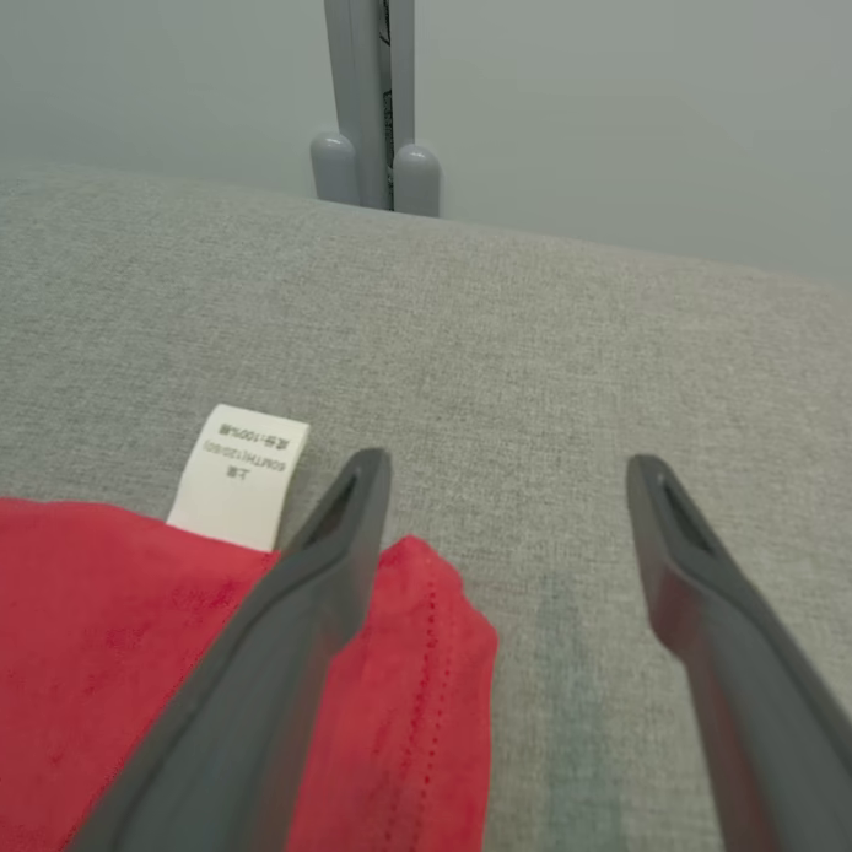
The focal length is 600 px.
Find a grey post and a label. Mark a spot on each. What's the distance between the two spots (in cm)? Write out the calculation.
Grey post: at (368, 112), depth ≈ 47.7 cm
Label: at (240, 476), depth ≈ 13.8 cm
Offset in the image plane ≈ 27.4 cm
Depth offset = 47.7 - 13.8 = 33.9 cm
Total distance = √(offset in the image plane² + depth offset²) = √(27.4² + 33.9²) = 43.6 cm
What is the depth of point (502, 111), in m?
0.463
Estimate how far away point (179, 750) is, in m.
0.056
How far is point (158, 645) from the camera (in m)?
0.120
